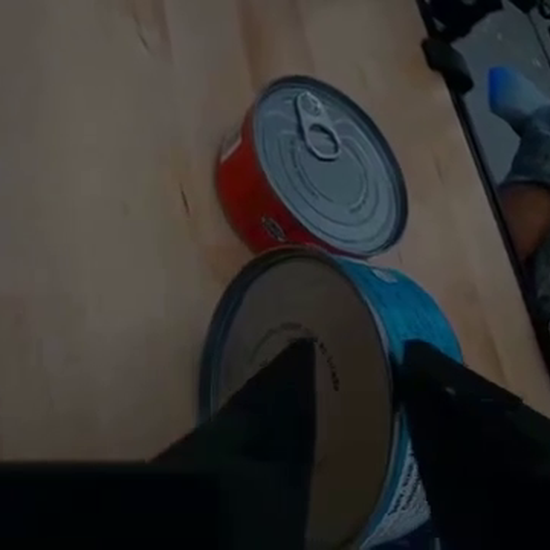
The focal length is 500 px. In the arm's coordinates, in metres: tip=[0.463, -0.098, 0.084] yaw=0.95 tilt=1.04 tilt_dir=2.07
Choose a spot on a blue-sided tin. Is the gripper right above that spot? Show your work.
Blue-sided tin: pixel (327, 298)
Going straight down, the gripper lands at: (365, 365)
Offset right in the image ≈ -0.007 m
Offset up in the image ≈ 0.016 m
Image right, in the arm's axes = (cos(yaw), sin(yaw)) = (cos(0.95), sin(0.95)) = (0.582, 0.813)
Image up, in the arm's axes = (-sin(yaw), cos(yaw)) = (-0.813, 0.582)
Move = offset right × image right + offset up × image up = -0.007 × (0.582, 0.813) + 0.016 × (-0.813, 0.582) = (-0.017, 0.004) m
Goal = tip + move = (0.463, -0.098) + (-0.017, 0.004) = (0.446, -0.094) m
Length of the move = √((-0.017)² + 0.004²) = 0.017 m
Lined up (within 0.02 m)? 0.017 < 0.02, so yes
